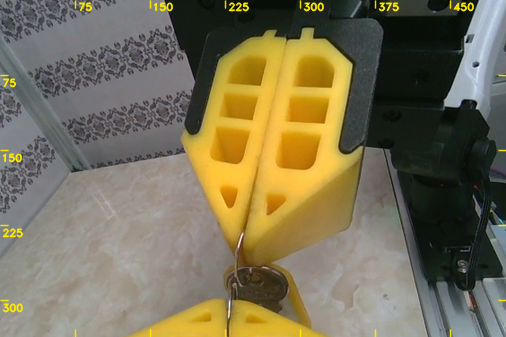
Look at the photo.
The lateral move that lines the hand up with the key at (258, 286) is one centimetre to the right.
